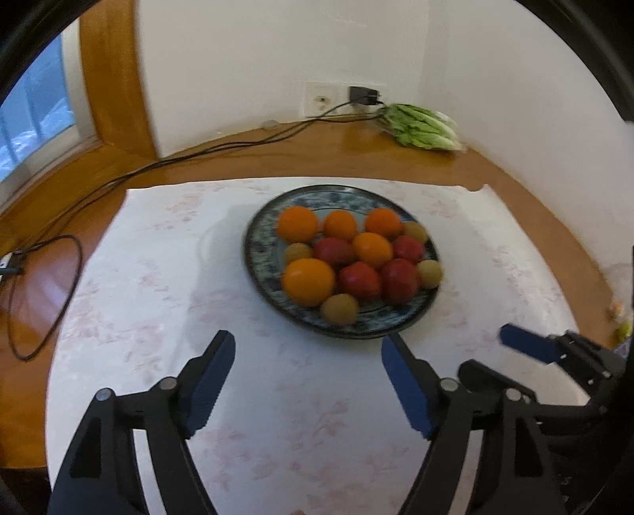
[request] Estimate how far the blue patterned plate at (379, 319) lies from the brown fruit at (340, 310) in the physical scene. Use cm.
[reply] 3.9 centimetres
[request] From this photo, how wide is the orange at (309, 277)? Use cm.
[reply] 3.4 centimetres
[request] Say how far the orange at (309, 277) is from the white flowered cloth at (309, 430). Use cm.
[reply] 10.1 centimetres
[request] From where this photo was taken, how far away is the white flowered cloth? Use cm.
[reply] 13.0 centimetres
[request] I'm curious how wide the brown fruit at (340, 310) is. Use cm.
[reply] 2.5 centimetres
